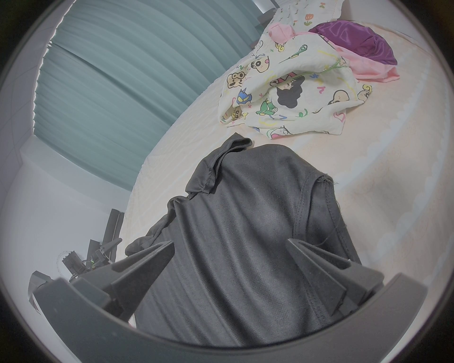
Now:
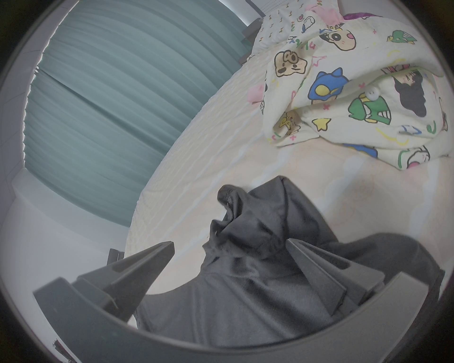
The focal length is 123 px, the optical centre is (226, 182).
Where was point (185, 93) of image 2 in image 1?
[193, 70]
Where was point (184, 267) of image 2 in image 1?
[171, 193]
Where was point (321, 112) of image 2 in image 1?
[248, 109]
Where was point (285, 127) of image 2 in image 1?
[230, 117]
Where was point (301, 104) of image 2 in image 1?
[236, 105]
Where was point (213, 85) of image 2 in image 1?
[221, 65]
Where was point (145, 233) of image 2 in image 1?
[148, 185]
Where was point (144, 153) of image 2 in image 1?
[151, 122]
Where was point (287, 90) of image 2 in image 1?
[230, 96]
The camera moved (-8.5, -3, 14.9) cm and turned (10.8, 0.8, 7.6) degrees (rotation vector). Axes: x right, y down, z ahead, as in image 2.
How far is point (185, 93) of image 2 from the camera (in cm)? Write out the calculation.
Same point in image 1: (193, 70)
Lens distortion: too large to triangulate
Estimated depth ≈ 99.8 cm
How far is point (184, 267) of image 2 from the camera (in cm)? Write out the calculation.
Same point in image 1: (171, 193)
Lens distortion: too large to triangulate
Estimated depth ≈ 18.4 cm
